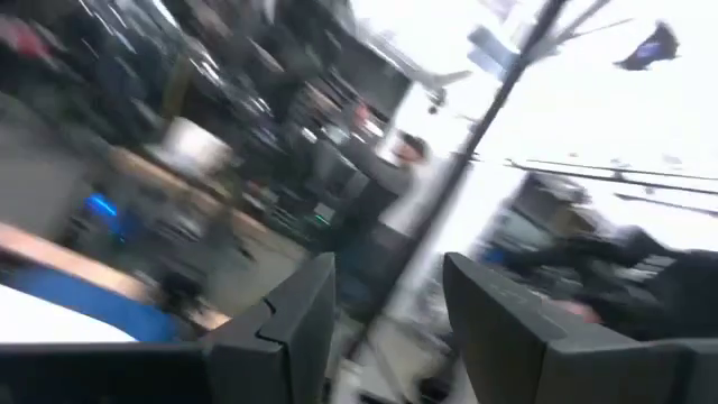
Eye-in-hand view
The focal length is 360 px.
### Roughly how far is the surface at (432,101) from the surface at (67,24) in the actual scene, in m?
About 3.38 m.

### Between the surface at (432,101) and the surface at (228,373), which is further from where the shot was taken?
The surface at (432,101).

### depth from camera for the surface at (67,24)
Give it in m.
About 3.21 m.

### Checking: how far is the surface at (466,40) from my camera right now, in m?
About 3.39 m.

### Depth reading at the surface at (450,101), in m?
About 3.50 m.

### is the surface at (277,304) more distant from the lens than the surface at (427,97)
No.

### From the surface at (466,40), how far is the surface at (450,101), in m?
About 0.57 m.

